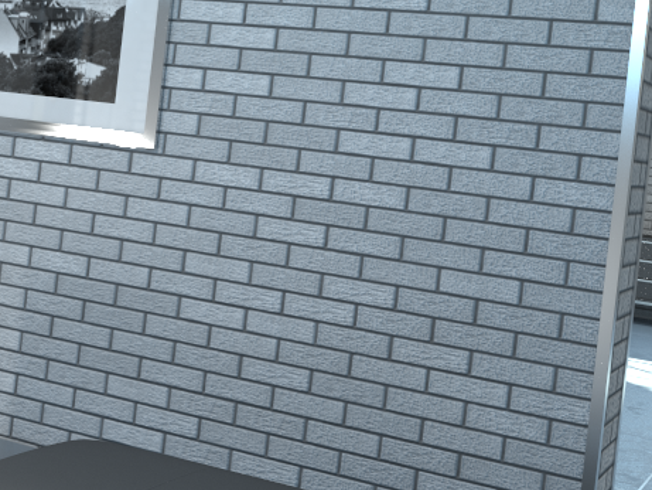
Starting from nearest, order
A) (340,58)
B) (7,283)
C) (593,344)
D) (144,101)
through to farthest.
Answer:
(593,344) < (340,58) < (144,101) < (7,283)

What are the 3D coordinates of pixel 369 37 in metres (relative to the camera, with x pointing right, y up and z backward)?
(0.13, 0.61, -3.67)

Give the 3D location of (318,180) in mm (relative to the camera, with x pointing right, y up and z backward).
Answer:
(-22, 192, -3753)

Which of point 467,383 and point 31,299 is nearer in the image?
point 467,383

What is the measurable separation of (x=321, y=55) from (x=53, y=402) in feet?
4.81

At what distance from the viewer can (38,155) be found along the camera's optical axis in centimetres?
415

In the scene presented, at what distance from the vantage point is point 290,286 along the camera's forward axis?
3.80 metres

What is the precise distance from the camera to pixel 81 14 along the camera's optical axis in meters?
4.04

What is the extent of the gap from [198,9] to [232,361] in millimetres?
1102

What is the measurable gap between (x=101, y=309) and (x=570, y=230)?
1535 millimetres

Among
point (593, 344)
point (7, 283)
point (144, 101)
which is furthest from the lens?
point (7, 283)

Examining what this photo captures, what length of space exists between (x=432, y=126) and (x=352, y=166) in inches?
10.5

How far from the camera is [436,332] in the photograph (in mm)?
3629

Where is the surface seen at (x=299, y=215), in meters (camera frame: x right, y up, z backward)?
(-0.08, 0.09, -3.78)

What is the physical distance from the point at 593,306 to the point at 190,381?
1.27m

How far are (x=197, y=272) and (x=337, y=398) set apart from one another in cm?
59

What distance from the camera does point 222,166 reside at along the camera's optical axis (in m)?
3.88

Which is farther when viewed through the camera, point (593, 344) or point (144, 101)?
point (144, 101)

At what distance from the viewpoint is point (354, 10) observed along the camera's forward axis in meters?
3.69

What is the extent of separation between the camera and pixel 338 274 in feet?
12.3

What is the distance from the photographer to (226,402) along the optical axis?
390 centimetres

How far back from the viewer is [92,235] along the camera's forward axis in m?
4.07
